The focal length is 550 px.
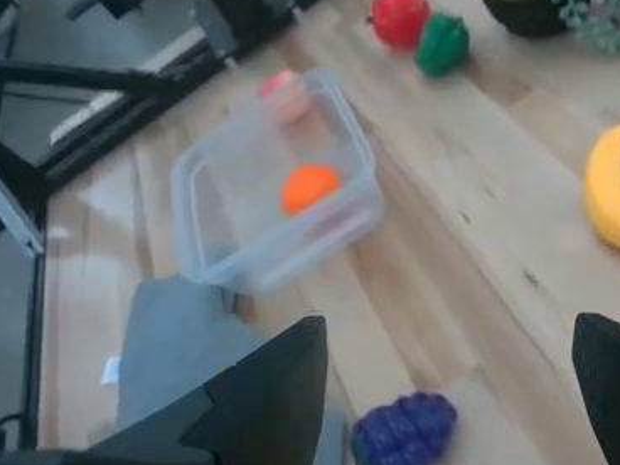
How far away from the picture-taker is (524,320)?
1.075 ft

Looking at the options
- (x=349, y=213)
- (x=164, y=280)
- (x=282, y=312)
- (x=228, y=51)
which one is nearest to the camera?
(x=349, y=213)

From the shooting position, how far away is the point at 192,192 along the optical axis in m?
0.510

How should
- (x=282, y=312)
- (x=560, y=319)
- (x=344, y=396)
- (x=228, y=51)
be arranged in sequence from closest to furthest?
(x=560, y=319) → (x=344, y=396) → (x=282, y=312) → (x=228, y=51)

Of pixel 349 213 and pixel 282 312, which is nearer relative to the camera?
pixel 349 213

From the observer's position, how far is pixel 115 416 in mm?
478

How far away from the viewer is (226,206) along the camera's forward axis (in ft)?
1.830

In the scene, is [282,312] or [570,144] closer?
[570,144]

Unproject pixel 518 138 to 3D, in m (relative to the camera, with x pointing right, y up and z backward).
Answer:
(0.164, 0.074, -0.413)

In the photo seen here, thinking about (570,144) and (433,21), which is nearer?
(570,144)

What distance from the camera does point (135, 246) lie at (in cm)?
61.1

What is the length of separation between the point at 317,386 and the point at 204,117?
0.639m

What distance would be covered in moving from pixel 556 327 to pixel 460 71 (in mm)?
277

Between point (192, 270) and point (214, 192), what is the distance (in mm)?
143

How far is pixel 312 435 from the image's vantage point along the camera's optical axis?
0.306ft

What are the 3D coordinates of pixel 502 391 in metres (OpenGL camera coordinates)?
(0.115, -0.095, -0.311)

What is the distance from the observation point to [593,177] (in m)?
0.323

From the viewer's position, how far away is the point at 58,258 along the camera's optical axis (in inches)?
26.83

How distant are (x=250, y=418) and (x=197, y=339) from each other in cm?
37.2

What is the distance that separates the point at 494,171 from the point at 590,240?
100 mm

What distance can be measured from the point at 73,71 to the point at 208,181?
28.5 cm

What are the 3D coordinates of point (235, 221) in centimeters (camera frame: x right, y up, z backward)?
(-6.9, 1.0, -54.4)

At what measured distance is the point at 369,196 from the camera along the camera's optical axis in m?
0.405
